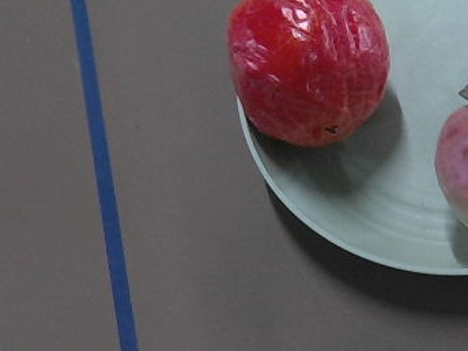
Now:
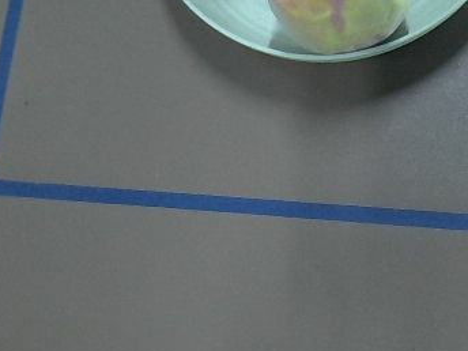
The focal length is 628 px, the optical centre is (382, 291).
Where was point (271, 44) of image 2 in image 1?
[459, 257]
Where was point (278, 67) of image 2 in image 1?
[467, 275]
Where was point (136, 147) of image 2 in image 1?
out of view
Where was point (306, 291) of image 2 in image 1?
out of view
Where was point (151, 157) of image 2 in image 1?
out of view
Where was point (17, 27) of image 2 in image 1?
[134, 339]
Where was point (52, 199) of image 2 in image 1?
out of view
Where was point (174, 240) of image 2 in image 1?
out of view
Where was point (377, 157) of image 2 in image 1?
out of view
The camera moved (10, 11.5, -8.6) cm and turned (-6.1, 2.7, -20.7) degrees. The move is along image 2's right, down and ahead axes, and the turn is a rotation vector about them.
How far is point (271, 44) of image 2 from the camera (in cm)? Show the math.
Same point in image 1: (459, 257)
Lens distortion: small
Corrected for the turn = (459, 257) rotated by (6.1, -2.7, 20.7) degrees = (449, 216)
Parallax in x = 449 - 271 = 178 px
Pixels from centre = 449 - 382 = 67 px
Depth = (focal length · move right - pixels from centre · move ahead) / parallax = (628 · 10 - 67 · (-8.6)) / 178 = (6280 - (-576.2)) / 178 = 6856.2 / 178 = 38.5 cm
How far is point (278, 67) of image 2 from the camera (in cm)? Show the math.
Same point in image 1: (467, 275)
Lens distortion: small
Corrected for the turn = (467, 275) rotated by (6.1, -2.7, 20.7) degrees = (450, 235)
Parallax in x = 450 - 278 = 172 px
Pixels from centre = 450 - 382 = 68 px
Depth = (focal length · move right - pixels from centre · move ahead) / parallax = (628 · 10 - 68 · (-8.6)) / 172 = (6280 - (-584.8)) / 172 = 6864.8 / 172 = 39.9 cm
